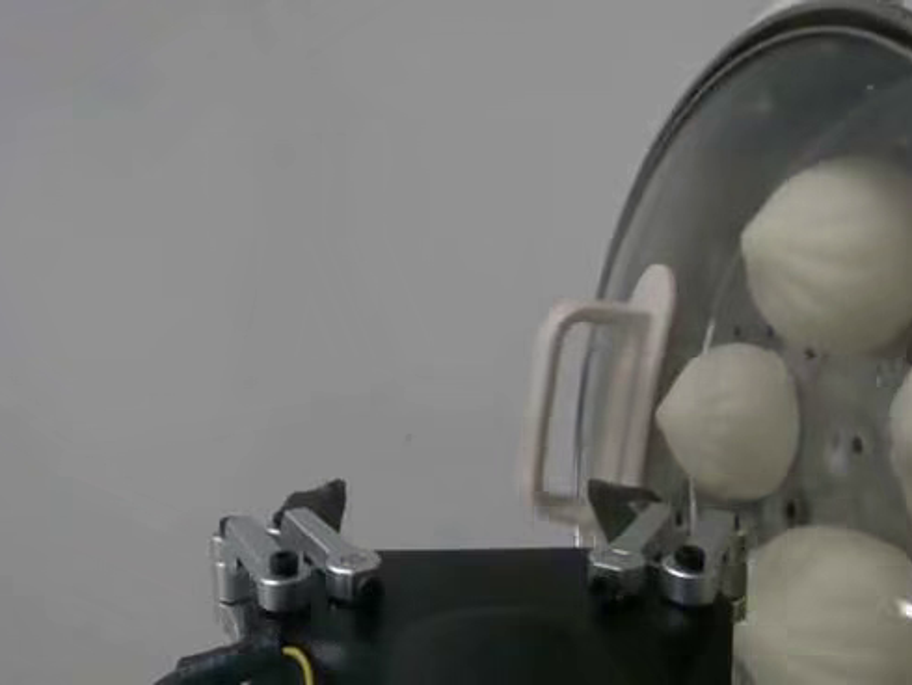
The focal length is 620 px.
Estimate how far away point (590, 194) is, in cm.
53.3
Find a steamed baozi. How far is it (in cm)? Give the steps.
Position in the image: (842, 233)
Edge pixels: (814, 347), (861, 159)
Span in pixels = sqrt((861 - 814)^2 + (347 - 159)^2) = 194 px
Real span: about 7.5 cm
Distance from the camera = focal length * real span / span in pixels = 620 * 7.5 / 194 = 24.0 cm
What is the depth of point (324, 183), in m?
0.53
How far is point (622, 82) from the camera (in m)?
0.53
